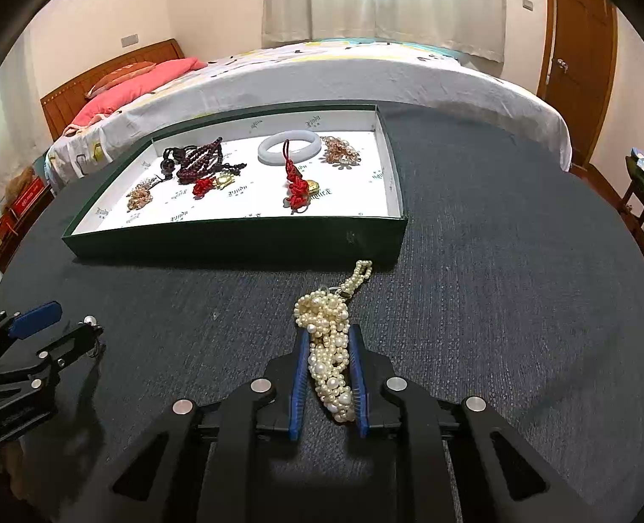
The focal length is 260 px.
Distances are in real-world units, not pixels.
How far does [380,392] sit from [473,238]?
0.463ft

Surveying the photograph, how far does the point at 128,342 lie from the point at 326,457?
0.14 meters

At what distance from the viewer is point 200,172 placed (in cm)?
24.1

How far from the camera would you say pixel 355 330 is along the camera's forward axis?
0.11 metres

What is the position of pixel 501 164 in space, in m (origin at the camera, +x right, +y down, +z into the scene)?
(0.219, -0.123, 0.247)

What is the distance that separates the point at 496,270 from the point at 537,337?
2.11 inches

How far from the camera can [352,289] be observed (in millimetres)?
139

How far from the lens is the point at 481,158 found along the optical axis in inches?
10.00

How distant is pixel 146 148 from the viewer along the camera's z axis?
288mm

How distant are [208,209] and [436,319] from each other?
193mm

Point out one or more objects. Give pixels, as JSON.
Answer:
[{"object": "pearl necklace", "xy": [330, 338]}]

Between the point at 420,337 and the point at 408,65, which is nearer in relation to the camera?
the point at 420,337

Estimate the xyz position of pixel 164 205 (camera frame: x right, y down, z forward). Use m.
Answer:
(-0.158, -0.058, 0.222)

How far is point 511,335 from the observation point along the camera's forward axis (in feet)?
0.38

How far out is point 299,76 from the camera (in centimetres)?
41.6

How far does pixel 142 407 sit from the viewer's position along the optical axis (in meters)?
0.10

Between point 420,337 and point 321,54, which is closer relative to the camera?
point 420,337

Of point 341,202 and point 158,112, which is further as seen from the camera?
point 158,112
